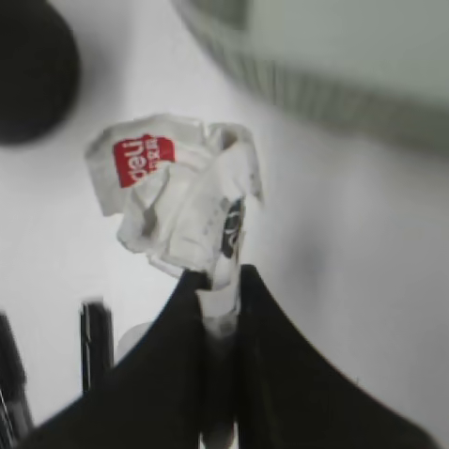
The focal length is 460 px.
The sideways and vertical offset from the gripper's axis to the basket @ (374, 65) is 7.3 cm to the right and 4.5 cm up.
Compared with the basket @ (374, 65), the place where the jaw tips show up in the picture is lower.
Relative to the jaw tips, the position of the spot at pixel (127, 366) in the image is lower.
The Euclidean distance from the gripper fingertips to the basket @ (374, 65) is 14.7 cm.
